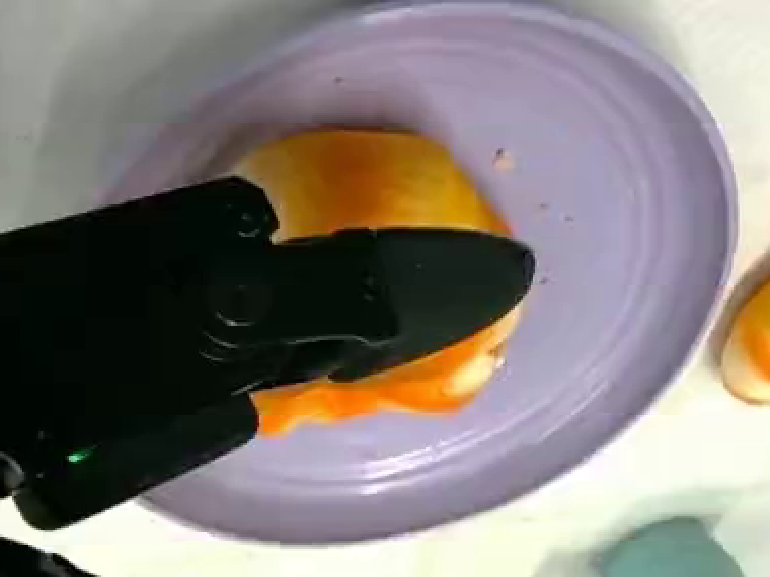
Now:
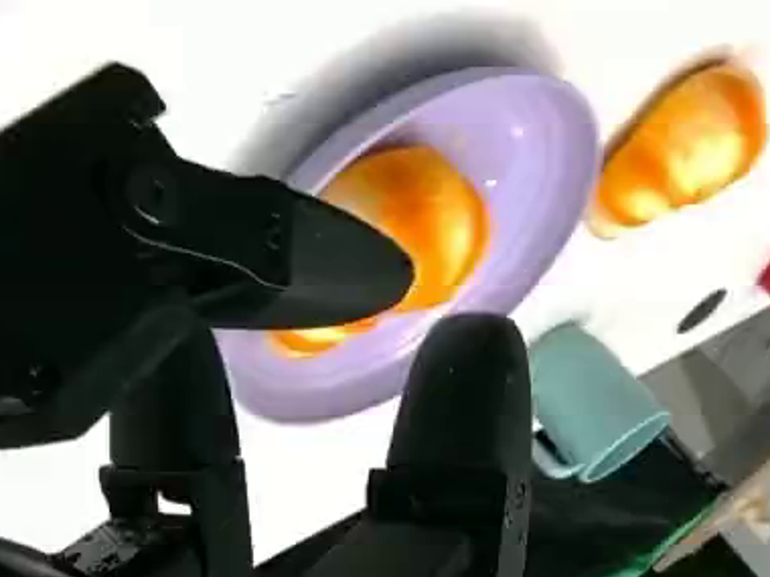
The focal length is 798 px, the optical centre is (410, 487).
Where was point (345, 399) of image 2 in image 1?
[307, 524]
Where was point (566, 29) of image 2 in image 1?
[706, 25]
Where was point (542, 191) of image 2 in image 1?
[645, 292]
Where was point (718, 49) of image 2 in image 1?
out of view
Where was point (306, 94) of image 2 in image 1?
out of view
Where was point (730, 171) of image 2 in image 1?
out of view
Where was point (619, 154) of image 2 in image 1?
out of view
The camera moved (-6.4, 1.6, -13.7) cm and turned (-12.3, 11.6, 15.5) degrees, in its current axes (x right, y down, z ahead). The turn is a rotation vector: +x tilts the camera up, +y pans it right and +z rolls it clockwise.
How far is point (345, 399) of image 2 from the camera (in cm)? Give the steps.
In image 1: (307, 524)
Lens distortion: small
Without the rotation = (307, 524) rotated by (12.3, -11.6, -15.5) degrees = (126, 401)
Parallax in x = 126 - 345 = -219 px
Pixels from centre = 126 - 410 = -284 px
Depth = (focal length * move right - pixels from centre * move ahead) / parallax = (798 * (-6.4) - (-284) * (-13.7)) / (-219) = (-5107.2 - 3890.8) / (-219) = -8998 / (-219) = 41.1 cm
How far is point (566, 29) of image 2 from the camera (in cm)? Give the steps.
In image 1: (706, 25)
Lens distortion: too large to triangulate
Depth by eye ≈ 30.9 cm
